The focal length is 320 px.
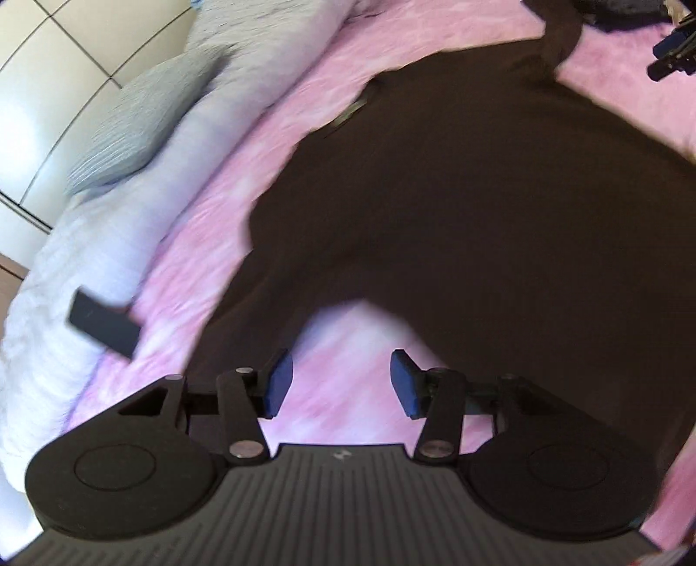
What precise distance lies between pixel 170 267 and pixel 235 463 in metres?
0.508

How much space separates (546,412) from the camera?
7.4cm

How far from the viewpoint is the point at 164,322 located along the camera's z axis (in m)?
0.441

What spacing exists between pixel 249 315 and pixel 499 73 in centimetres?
47.8

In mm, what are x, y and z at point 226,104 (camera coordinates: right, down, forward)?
(-218, -333, 499)

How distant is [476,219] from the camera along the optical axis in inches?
11.21

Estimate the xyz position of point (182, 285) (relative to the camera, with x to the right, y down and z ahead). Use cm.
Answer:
(-24.8, -0.1, 45.1)

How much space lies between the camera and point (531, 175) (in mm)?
276

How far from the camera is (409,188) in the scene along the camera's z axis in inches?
13.10

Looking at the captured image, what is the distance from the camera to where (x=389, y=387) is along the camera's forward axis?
268 millimetres

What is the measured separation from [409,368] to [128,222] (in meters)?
0.528

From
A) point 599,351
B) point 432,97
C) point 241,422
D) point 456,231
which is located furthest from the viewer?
point 432,97

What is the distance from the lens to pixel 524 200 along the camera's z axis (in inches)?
10.58

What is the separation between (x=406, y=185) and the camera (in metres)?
0.337

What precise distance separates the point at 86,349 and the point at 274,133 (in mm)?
516

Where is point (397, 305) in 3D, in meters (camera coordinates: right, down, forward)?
(0.047, 0.018, 0.286)

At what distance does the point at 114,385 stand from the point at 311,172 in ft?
1.614

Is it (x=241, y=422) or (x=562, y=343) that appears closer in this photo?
(x=241, y=422)

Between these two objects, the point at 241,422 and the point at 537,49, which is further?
the point at 537,49

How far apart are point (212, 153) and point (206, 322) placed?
0.308 meters

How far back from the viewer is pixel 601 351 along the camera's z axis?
0.191 m

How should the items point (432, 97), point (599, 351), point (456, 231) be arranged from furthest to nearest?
point (432, 97)
point (456, 231)
point (599, 351)

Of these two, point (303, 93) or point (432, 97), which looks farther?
point (303, 93)
